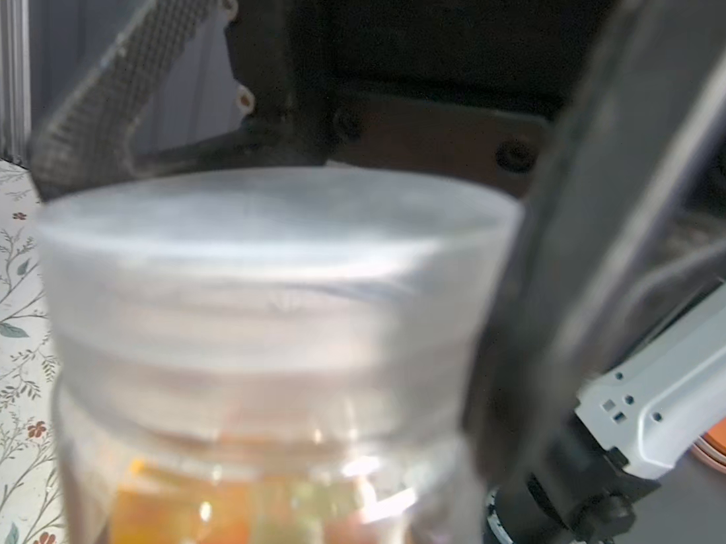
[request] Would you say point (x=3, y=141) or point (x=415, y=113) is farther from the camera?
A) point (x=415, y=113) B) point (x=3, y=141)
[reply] B
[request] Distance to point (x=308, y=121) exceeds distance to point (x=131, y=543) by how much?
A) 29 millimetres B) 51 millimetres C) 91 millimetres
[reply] B
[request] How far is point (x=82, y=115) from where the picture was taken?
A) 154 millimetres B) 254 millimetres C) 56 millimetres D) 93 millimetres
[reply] C
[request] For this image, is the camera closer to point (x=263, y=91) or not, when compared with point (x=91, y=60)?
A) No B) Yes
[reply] A
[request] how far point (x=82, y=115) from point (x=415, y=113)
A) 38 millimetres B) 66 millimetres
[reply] B
